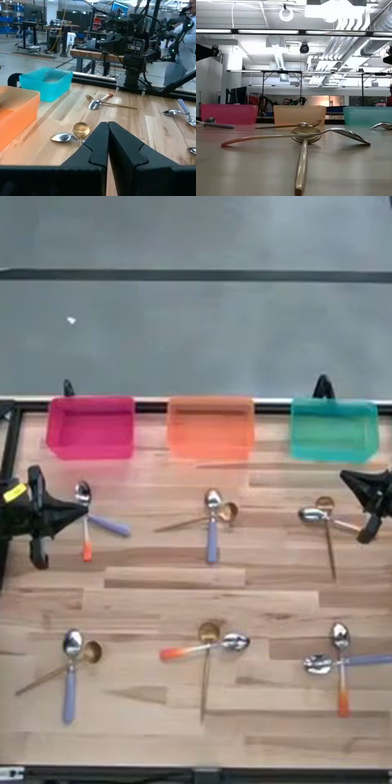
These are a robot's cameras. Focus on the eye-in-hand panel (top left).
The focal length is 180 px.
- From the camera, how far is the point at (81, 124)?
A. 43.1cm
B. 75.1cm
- A.
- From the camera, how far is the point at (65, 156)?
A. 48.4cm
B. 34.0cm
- B.
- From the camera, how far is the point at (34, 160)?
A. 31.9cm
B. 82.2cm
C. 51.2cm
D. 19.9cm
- A.
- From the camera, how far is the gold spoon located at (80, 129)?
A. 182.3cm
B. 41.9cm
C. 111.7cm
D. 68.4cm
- B.
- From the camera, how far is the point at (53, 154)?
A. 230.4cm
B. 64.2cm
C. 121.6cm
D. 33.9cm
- D.
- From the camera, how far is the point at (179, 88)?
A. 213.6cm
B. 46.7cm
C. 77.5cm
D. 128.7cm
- C.
